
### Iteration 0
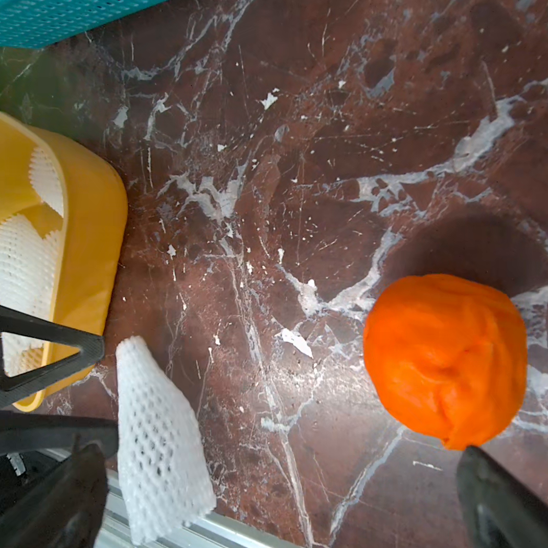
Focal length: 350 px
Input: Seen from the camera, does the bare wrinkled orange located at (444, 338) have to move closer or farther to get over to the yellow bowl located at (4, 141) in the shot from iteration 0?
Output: Farther
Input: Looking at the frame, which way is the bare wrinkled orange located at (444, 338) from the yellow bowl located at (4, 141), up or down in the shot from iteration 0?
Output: Down

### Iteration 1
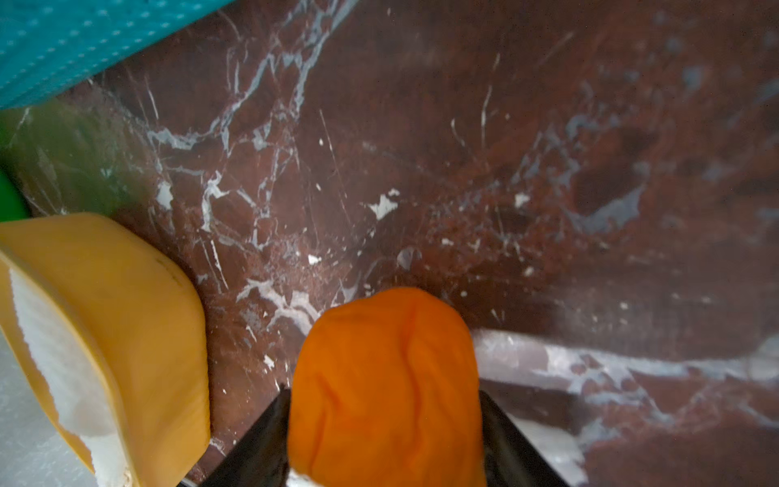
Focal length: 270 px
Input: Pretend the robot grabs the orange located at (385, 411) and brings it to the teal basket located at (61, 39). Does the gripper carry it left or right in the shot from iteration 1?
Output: Left
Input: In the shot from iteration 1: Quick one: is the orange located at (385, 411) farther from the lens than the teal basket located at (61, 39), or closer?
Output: Closer
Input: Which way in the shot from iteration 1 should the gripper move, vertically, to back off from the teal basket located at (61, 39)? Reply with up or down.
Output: Down
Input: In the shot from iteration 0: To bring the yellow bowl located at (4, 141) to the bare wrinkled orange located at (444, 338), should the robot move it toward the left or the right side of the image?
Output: Right
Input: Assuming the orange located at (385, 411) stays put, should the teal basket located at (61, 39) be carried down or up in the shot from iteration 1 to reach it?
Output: Down
